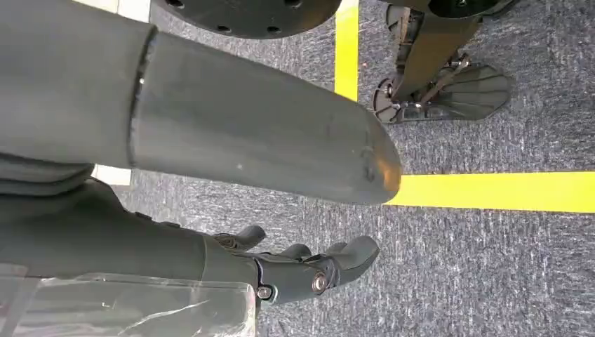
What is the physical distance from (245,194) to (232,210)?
0.078 m

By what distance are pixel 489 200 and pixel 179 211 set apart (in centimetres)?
100.6

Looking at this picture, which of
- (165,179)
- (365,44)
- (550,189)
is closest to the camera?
(550,189)

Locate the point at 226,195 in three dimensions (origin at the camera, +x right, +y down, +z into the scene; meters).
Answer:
(-0.236, 0.082, 1.002)

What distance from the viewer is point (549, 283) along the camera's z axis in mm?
493

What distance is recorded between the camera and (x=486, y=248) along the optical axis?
54.7 centimetres

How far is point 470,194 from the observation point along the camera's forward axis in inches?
22.42

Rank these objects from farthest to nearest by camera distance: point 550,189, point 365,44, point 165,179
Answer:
point 165,179, point 365,44, point 550,189

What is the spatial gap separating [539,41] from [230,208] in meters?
0.859

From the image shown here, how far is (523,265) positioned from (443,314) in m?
0.172

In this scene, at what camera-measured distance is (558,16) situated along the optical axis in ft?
1.675

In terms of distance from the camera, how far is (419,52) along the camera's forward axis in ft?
1.158

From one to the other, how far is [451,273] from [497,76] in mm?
378

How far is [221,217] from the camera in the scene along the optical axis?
1.008m

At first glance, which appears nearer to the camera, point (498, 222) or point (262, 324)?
point (498, 222)

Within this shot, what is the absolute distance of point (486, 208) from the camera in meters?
0.551

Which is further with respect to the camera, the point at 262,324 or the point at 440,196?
the point at 262,324

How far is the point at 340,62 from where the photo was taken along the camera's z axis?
30.63 inches

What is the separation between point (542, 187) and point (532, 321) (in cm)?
22.4

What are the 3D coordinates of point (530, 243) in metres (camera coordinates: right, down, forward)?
(0.395, 0.124, 0.510)

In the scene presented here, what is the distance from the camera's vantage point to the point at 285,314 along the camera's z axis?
0.813 meters

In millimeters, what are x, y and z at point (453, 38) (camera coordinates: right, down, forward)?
(163, -139, 315)

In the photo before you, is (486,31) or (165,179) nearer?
(486,31)
